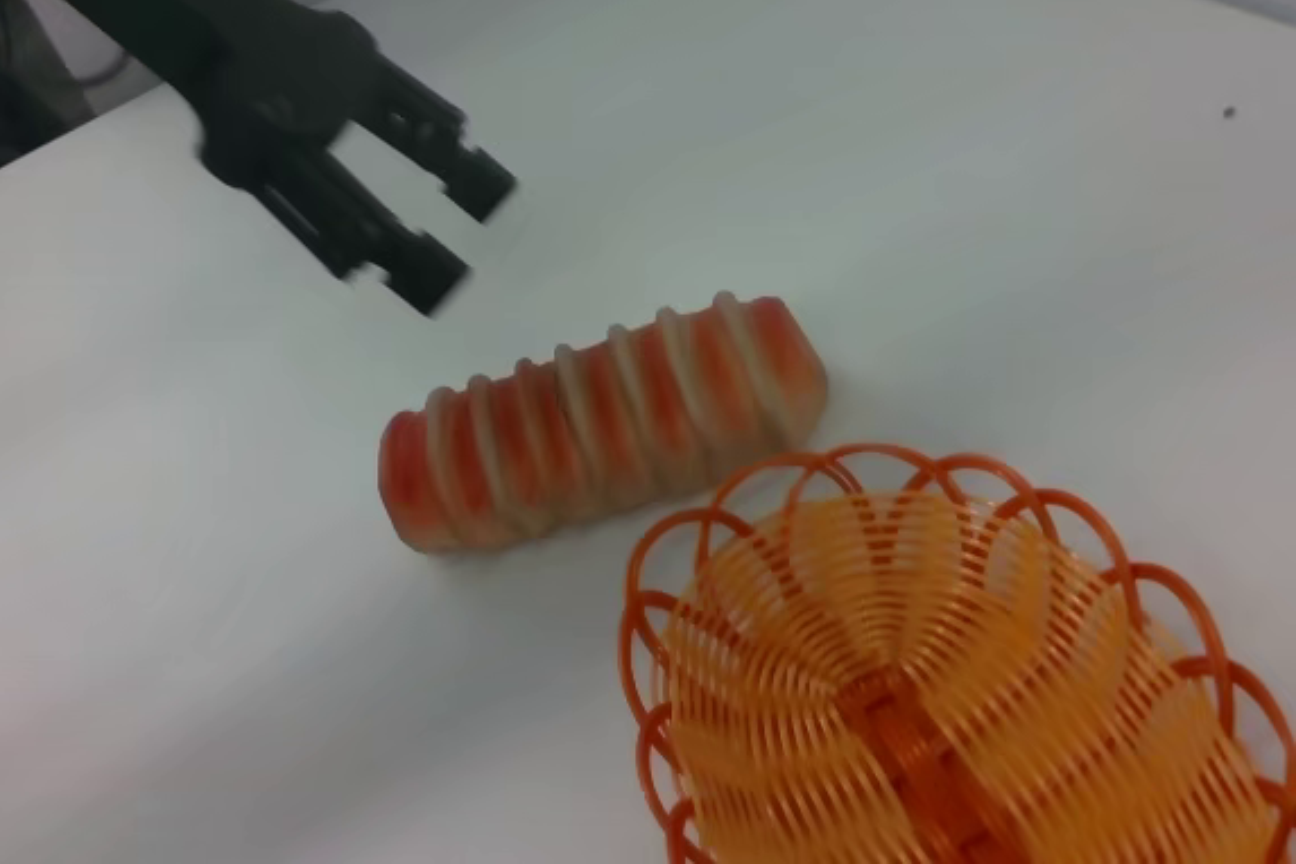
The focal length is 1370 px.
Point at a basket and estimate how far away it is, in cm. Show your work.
Position in the image: (892, 677)
Opposite edges: (620, 654), (1227, 654)
Span in pixels = 1227 - 620 = 607 px
True span ≈ 15.0 cm
Depth = focal length × true span / span in pixels = 1370 × 15.0 / 607 = 33.9 cm
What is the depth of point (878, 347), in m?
0.45
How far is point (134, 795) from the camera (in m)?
0.41
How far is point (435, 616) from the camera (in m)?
0.42
